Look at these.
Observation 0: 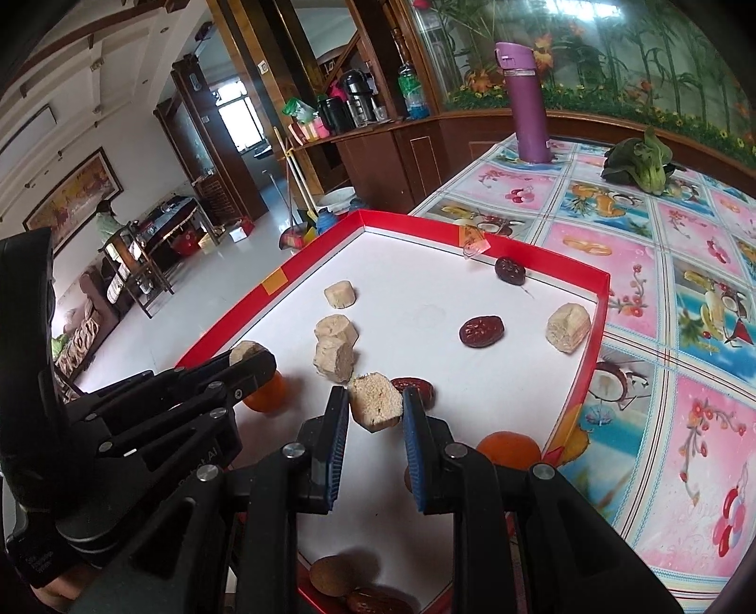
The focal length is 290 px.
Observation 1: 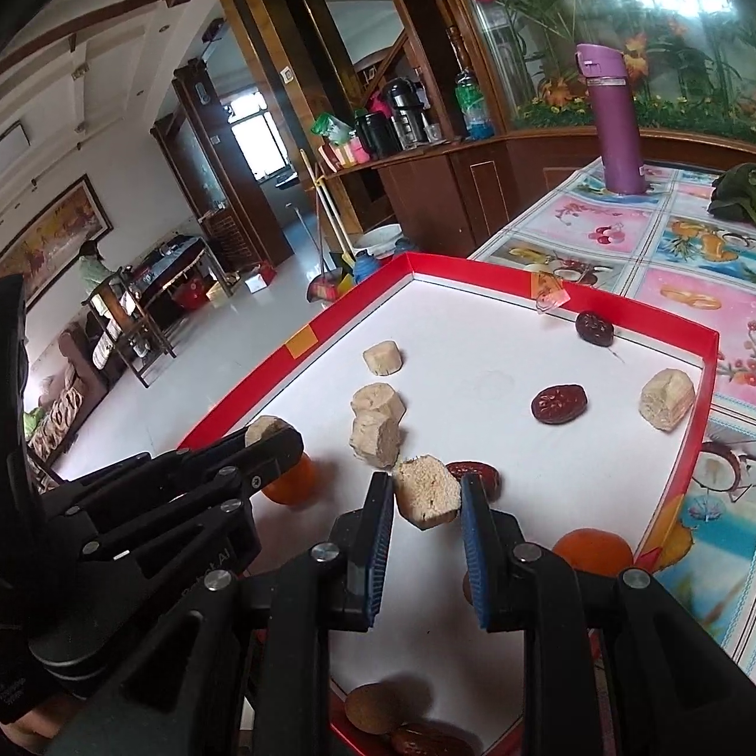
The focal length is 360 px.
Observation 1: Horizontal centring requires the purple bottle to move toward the left.
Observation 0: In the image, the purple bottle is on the right.
